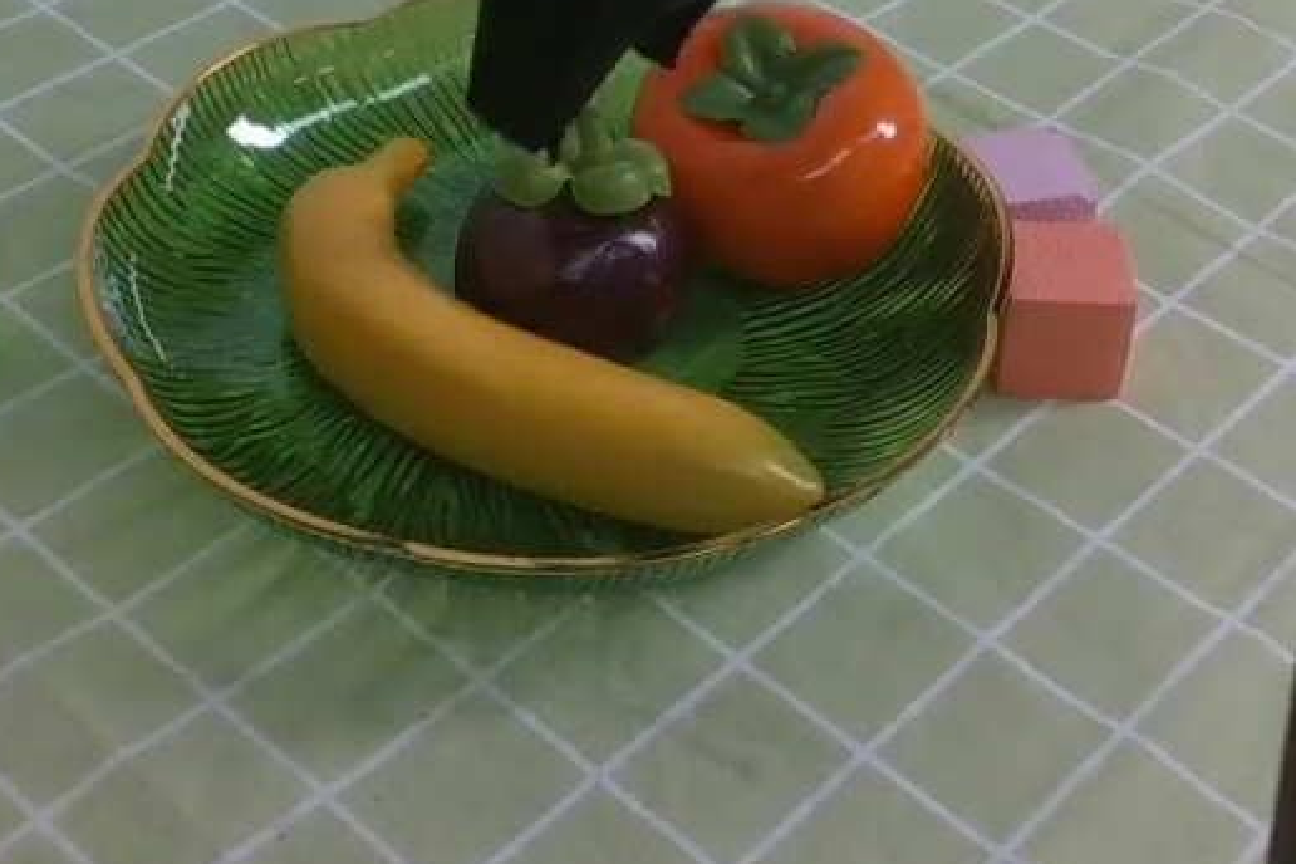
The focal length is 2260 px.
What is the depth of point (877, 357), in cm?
59.8
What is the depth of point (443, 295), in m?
0.58
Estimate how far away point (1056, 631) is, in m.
0.54
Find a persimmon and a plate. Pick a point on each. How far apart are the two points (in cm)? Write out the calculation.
Persimmon: pixel (777, 116), depth: about 59.9 cm
Plate: pixel (855, 362), depth: about 59.9 cm
Difference across the image: about 6.8 cm
Depth difference = 59.9 - 59.9 = 0.0 cm
Distance = sqrt(difference across the image^2 + depth difference^2) = sqrt(6.8^2 + 0.0^2) = 6.8 cm
